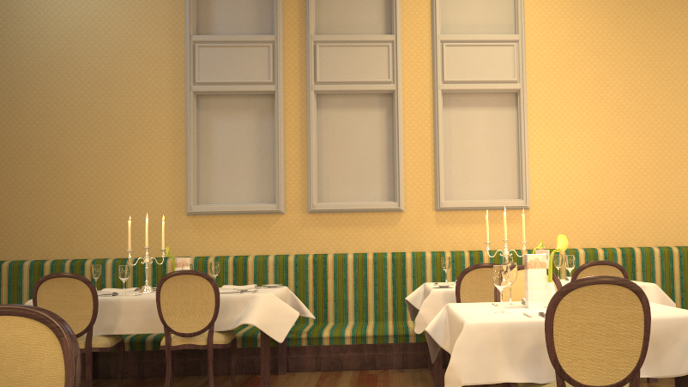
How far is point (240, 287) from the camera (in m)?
6.417
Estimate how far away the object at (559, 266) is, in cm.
390.2
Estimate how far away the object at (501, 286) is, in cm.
367.5
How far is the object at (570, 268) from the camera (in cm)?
599.8
